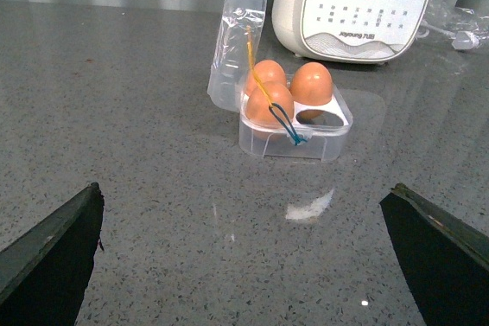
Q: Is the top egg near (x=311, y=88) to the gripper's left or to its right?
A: Right
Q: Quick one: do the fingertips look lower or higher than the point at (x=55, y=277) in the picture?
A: Higher
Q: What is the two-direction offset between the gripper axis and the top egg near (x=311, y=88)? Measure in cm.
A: Right by 8.7 centimeters and down by 6.7 centimeters
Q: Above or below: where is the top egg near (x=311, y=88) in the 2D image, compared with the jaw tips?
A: Above
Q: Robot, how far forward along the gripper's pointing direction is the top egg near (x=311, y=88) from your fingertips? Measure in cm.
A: 22.7 centimeters
